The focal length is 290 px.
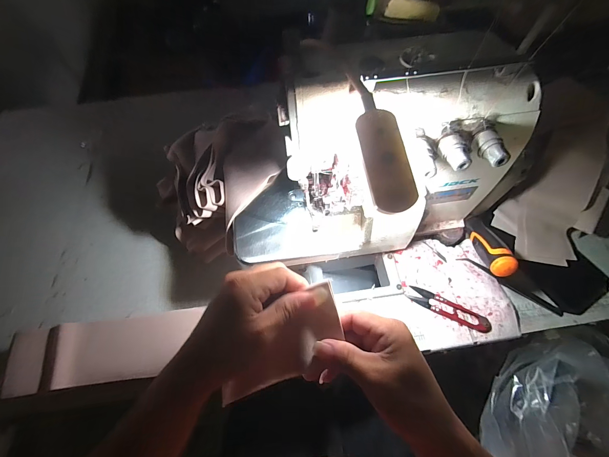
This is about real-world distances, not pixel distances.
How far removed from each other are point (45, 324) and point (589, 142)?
0.754 m

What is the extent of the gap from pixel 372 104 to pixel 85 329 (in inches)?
15.10

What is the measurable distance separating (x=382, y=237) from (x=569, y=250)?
0.272 meters

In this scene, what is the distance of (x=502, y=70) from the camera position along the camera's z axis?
0.786ft

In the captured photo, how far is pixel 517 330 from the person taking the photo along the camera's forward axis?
365mm

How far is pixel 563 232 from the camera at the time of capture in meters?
0.408

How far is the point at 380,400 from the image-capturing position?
8.20 inches

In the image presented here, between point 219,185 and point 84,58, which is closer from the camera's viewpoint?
point 219,185

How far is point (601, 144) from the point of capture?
0.373 metres

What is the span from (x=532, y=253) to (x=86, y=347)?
57.6 cm

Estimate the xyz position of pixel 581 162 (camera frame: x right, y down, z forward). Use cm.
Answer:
(37.0, -8.9, 38.1)

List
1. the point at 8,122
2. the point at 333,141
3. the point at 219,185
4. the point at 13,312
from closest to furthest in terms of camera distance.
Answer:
the point at 333,141, the point at 219,185, the point at 13,312, the point at 8,122

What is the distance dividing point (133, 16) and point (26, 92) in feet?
4.205

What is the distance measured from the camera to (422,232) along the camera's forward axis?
1.372 ft

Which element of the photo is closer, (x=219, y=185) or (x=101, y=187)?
(x=219, y=185)

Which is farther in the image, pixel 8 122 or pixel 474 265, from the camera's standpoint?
pixel 8 122

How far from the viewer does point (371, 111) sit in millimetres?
211

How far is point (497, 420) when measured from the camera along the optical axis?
0.351 metres

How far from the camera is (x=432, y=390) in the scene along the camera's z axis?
20.8 cm

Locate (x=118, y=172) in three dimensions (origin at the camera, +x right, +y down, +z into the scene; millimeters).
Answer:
(-319, -96, 491)

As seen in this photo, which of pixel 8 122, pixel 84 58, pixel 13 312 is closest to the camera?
pixel 13 312

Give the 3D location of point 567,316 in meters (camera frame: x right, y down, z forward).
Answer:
(0.345, 0.116, 0.375)

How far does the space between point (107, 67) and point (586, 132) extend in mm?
2266
